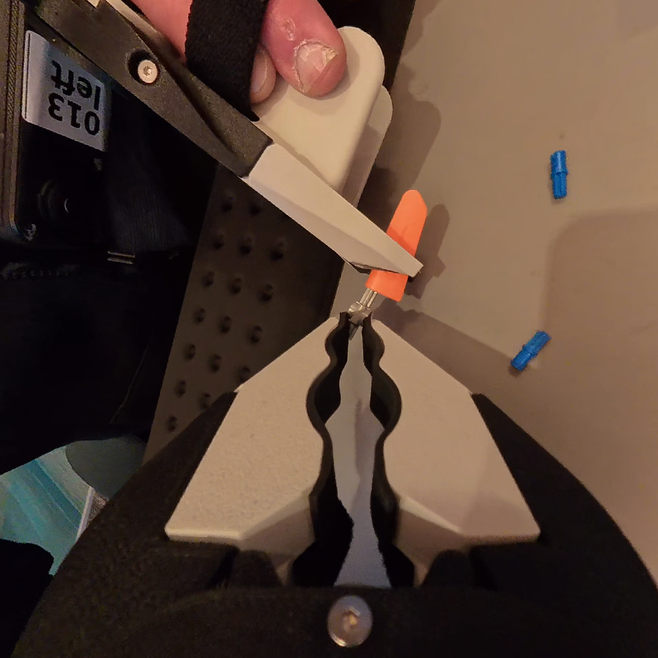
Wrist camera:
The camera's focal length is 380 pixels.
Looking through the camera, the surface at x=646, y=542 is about 0.105 metres away.
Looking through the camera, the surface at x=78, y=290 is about 0.248 metres away.
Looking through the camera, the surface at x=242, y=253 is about 0.209 metres away.
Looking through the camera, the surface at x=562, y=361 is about 0.128 metres away.
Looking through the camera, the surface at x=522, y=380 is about 0.135 metres away.
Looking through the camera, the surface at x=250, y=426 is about 0.084 metres away.
